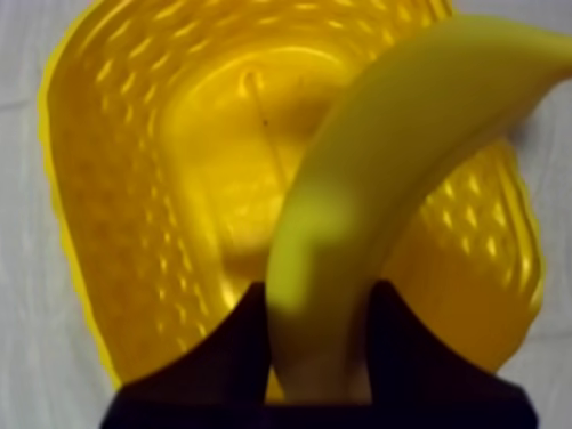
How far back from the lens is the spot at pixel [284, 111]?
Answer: Close to 10.3 in.
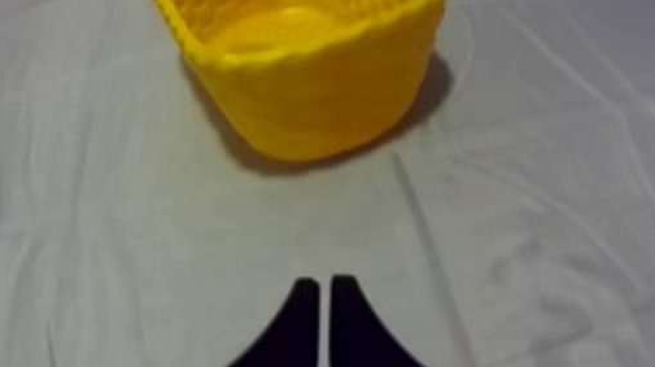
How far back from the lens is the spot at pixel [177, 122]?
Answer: Close to 14.9 in.
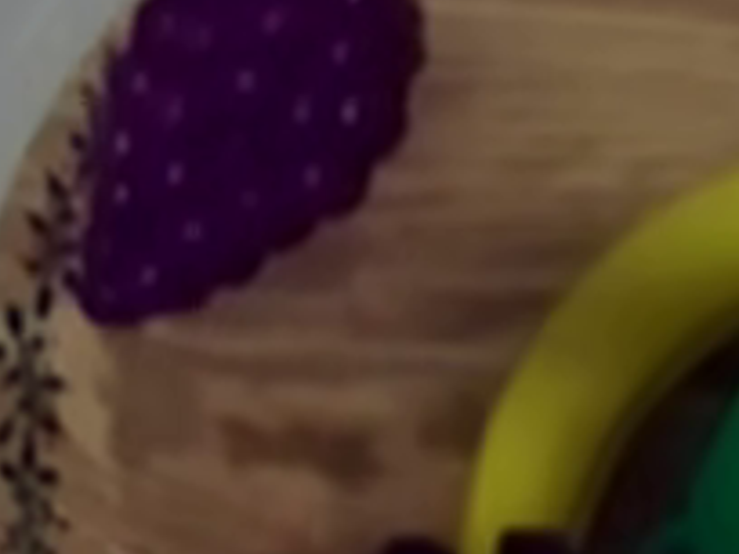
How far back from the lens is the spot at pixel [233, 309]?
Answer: Close to 14.0 in.
